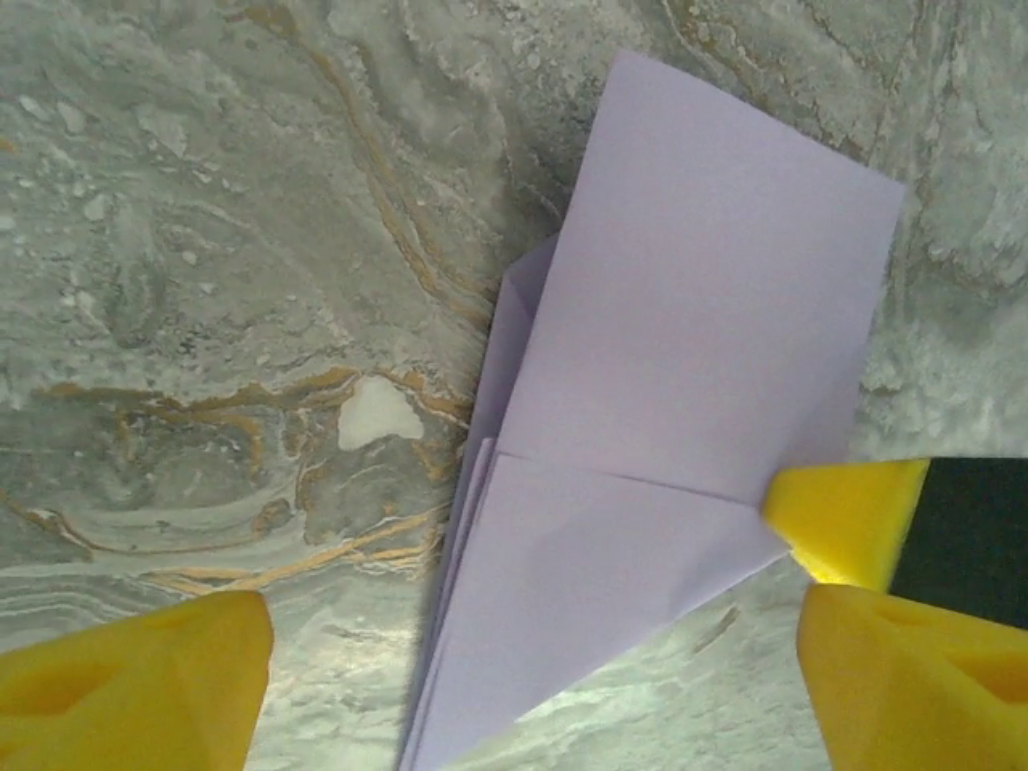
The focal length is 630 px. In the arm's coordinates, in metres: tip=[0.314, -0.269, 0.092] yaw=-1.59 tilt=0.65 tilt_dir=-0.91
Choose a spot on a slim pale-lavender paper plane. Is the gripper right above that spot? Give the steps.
Slim pale-lavender paper plane: pixel (677, 349)
Spot straight below the gripper: (378, 513)
Gap right in the picture ~ 0.073 m
Gap up in the picture ~ 0.040 m
Picture right, in the arm's axes = (cos(yaw), sin(yaw)) = (cos(-1.59), sin(-1.59)) = (-0.019, -1.000)
Picture up, in the arm's axes = (-sin(yaw), cos(yaw)) = (1.000, -0.019)
Move = gap right * picture right + gap up * picture up = 0.073 * (-0.019, -1.000) + 0.040 * (1.000, -0.019) = (0.039, -0.074) m
New position = tip + move = (0.314, -0.269) + (0.039, -0.074) = (0.353, -0.343) m
Length of the move = sqrt(0.039**2 + (-0.074)**2) = 0.084 m
Lined up (within 0.02 m)? 0.084 >= 0.02, so no
